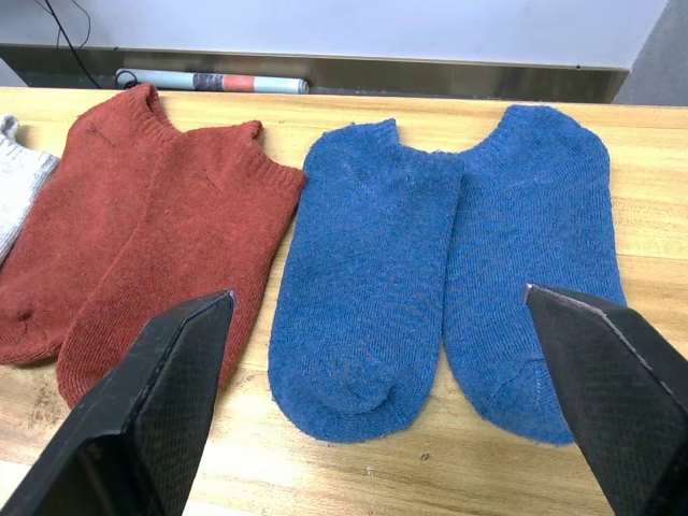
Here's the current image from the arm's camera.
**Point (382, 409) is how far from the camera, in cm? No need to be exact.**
17 cm

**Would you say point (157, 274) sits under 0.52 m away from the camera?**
yep

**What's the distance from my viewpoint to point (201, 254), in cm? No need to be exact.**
21 cm

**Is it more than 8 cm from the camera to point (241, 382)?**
yep

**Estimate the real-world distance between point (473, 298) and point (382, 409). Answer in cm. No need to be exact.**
6 cm

